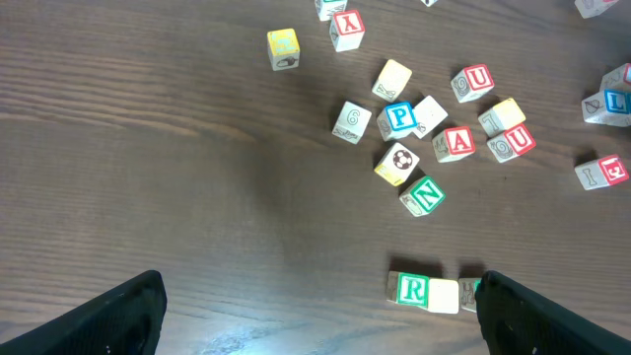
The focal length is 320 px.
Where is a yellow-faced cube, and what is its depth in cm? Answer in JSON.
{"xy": [283, 47], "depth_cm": 34.0}
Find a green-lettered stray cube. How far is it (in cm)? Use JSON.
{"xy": [408, 286], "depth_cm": 29.9}
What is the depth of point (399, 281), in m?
0.30
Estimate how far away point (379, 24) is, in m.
0.40
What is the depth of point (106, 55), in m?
0.35
